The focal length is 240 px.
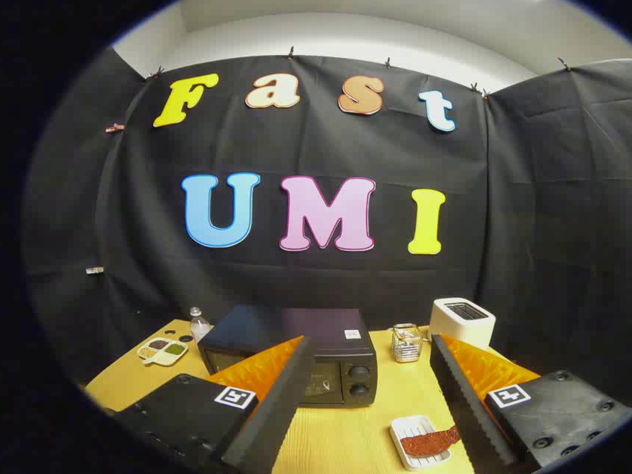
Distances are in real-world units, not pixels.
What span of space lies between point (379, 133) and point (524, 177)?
2.302 feet

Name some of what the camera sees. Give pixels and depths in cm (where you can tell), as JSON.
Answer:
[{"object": "clear bottle", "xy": [200, 325]}, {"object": "little wire basket", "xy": [405, 343]}, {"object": "yellow wooden tabletop", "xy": [342, 437]}, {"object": "divided dish", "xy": [163, 350]}, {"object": "small white ribbed tray", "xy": [424, 463]}, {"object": "black toaster oven", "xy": [336, 353], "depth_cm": 35.7}]

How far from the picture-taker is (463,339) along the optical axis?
453mm

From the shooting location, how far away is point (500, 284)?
34.13 inches

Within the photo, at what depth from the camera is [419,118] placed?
892 millimetres

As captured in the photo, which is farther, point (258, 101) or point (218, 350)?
point (258, 101)

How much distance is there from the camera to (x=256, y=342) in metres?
0.392

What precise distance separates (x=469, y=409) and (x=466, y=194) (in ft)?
3.605

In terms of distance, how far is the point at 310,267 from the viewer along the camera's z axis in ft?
2.940

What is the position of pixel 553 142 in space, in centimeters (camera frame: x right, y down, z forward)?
(95.6, -48.4, 56.9)

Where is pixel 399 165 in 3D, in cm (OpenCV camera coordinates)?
(32.6, -33.6, 89.9)

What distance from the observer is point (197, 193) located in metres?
0.863

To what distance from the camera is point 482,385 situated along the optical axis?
0.063m

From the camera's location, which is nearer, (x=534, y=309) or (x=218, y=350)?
(x=218, y=350)

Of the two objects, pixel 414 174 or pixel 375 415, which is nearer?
pixel 375 415

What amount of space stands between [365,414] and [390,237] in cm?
71.9

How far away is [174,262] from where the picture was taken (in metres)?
0.854

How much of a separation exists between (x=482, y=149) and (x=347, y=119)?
2.236 ft
